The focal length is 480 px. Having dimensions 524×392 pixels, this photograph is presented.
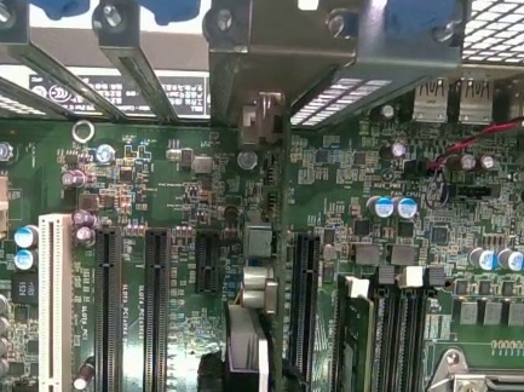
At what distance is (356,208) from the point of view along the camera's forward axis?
203mm

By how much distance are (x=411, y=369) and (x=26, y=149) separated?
0.612 feet

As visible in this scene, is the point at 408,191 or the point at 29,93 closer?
the point at 29,93

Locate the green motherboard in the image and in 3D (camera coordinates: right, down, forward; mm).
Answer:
(175,184), at (-36, -5, 196)

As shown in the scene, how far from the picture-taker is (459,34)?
0.09 metres

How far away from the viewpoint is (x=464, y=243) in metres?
0.21

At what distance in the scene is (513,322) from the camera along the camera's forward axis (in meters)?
0.21

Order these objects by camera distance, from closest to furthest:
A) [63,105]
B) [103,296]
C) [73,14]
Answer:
1. [73,14]
2. [63,105]
3. [103,296]

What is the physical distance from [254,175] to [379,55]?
0.11 metres

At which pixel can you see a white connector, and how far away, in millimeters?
(55, 301), 180 millimeters

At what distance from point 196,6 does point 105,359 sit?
15.9 centimetres

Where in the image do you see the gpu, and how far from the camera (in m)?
(247, 355), 0.131 m

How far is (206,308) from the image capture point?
19.8 centimetres

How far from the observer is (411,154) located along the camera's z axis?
8.05 inches

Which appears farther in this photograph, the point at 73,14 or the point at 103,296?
the point at 103,296

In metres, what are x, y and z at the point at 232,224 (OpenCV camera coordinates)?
(-0.013, 0.012, 0.199)

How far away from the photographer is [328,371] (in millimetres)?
203

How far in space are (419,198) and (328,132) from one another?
4.8 cm

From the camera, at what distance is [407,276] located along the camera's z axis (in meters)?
0.19

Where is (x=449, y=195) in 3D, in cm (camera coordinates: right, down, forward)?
(7.8, 0.0, 20.5)
